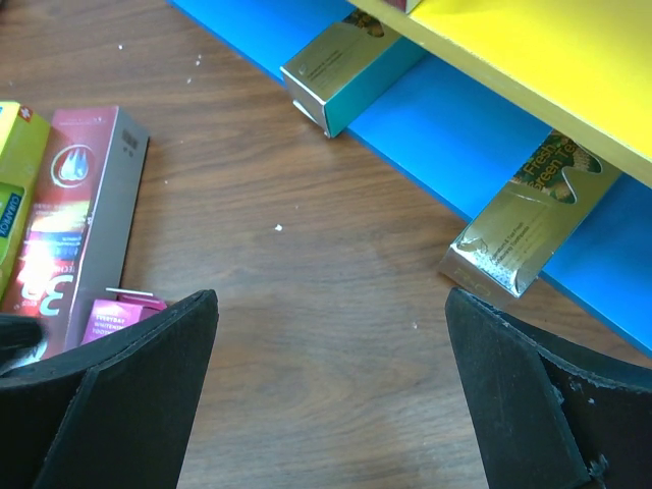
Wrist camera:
Prompt: Give the lateral move that would center the gripper on the pink carton at pixel <112, 316>.
Response: 145 millimeters left.

Prompt: how far do the fingers have to go forward to get to the pink carton at pixel <112, 316>
Response: Something like 53 millimeters.

